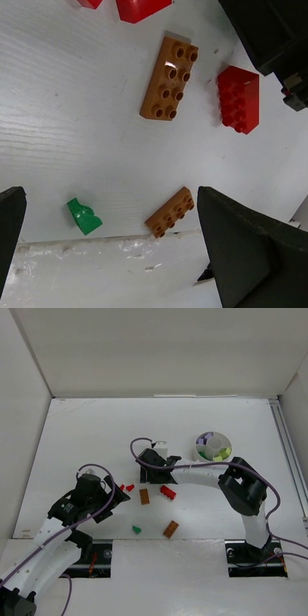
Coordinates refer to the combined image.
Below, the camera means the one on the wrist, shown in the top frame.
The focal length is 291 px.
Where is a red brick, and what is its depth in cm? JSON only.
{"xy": [238, 98], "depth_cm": 26.9}
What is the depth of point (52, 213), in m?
0.240
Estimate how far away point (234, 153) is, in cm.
36.9
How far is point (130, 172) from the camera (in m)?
0.271
